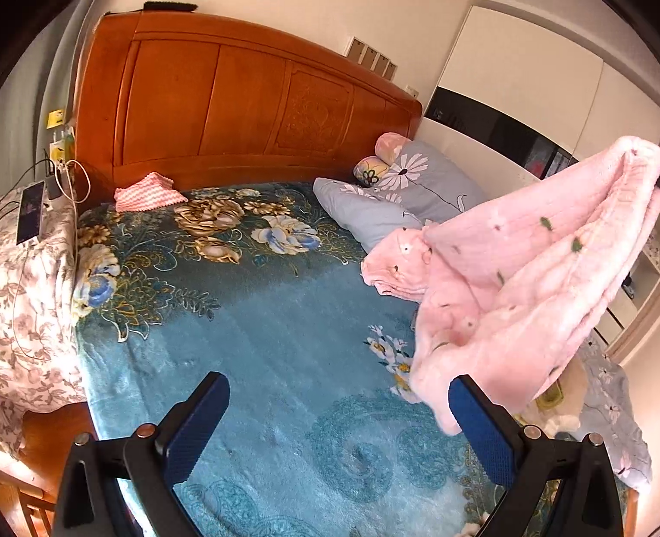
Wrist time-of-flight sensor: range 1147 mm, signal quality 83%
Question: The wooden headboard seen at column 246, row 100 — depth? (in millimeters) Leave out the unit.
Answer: 739

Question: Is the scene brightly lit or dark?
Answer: Brightly lit

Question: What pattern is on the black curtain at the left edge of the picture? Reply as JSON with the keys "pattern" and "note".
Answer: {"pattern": null, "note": "The curtain is grey rather than black, and it looks plain."}

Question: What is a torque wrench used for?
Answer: It tightens a bolt or nut to a chosen torque.

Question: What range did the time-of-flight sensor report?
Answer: 1147 mm

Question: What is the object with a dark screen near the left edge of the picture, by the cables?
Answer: It looks like a mobile phone.

